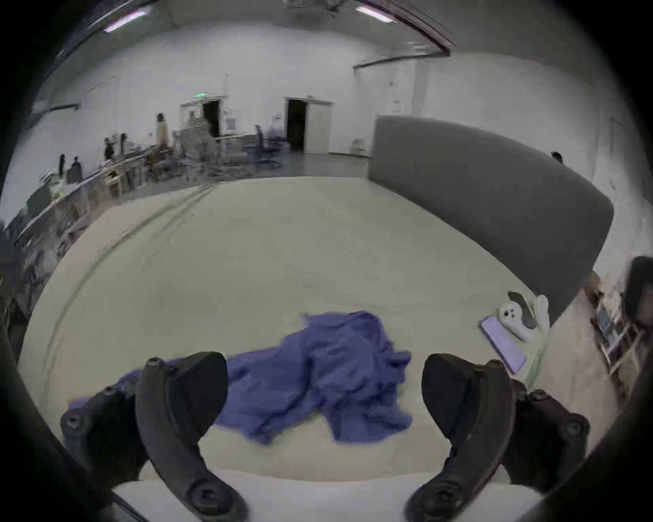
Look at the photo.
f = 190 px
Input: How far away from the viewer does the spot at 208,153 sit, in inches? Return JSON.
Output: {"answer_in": 101.8}
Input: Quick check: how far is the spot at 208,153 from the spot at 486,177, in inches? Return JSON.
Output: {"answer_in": 145.2}
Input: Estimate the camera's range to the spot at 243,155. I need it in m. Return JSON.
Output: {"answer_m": 2.749}
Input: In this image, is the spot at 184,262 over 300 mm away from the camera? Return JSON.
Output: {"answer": true}
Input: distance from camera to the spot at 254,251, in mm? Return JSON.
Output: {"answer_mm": 494}
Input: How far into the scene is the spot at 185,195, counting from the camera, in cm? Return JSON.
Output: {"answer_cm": 81.7}
